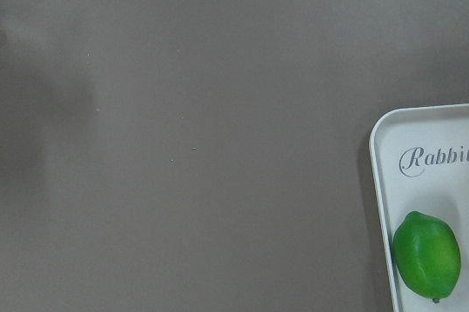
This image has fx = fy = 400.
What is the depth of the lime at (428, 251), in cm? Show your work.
Real span ≈ 6.1 cm
Endpoints: (410, 288), (444, 222)
Apparent span = √((444 − 410)² + (288 − 222)²) = 74 px
Distance = focal length × real span ÷ apparent span = 400 × 6.1 ÷ 74 = 33.0 cm
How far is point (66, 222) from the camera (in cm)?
33.5
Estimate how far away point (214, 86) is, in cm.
36.6
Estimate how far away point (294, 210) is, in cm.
35.7
